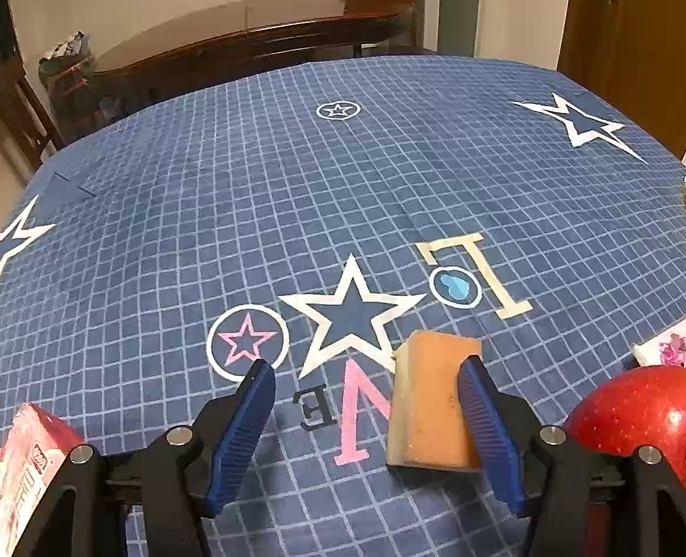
- Between point x=513, y=156 and point x=304, y=70, which is nearer the lens?
- point x=513, y=156
- Between the blue checked tablecloth at x=367, y=178 and the orange sponge block at x=434, y=400, which is nearer the lens?
- the orange sponge block
- Between the dark wooden table at x=249, y=30 and the red apple at x=659, y=429, which is nearer the lens?
- the red apple
